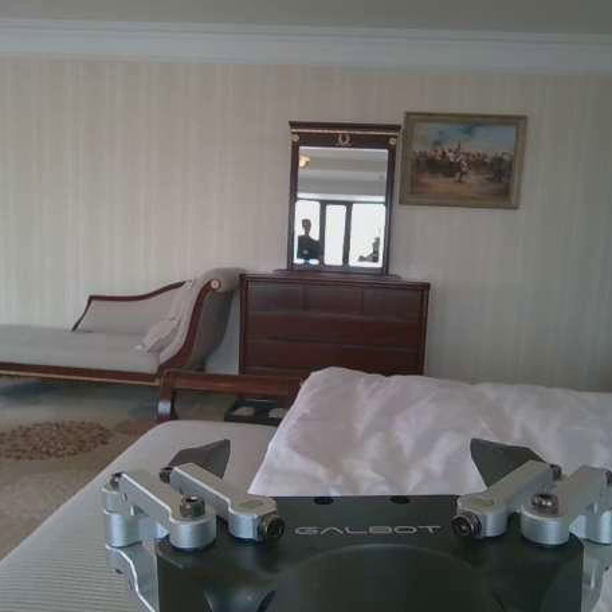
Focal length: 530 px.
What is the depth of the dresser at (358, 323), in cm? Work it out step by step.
Physical size ≈ 111.9 cm
Edge pixels: (242, 322), (426, 325)
Size in pixels = √((426 - 242)² + (325 - 322)²) = 184 px
Distance = focal length × physical size / size in pixels = 530 × 111.9 / 184 = 322.3 cm
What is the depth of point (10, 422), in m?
2.842
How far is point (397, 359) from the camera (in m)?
3.244
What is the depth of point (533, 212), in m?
3.548
